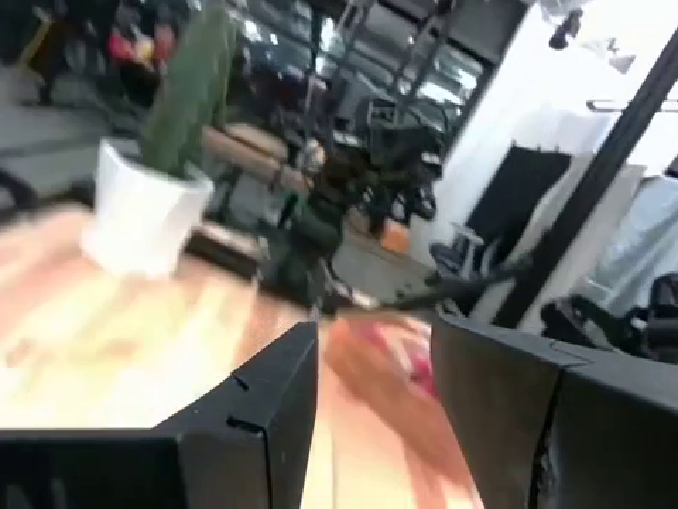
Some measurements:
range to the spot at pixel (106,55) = 4.53m
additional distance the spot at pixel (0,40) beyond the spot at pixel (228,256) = 3.75m
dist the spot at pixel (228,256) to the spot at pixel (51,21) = 4.92m
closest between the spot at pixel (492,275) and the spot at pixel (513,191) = the spot at pixel (492,275)
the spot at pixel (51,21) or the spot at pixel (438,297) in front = the spot at pixel (438,297)
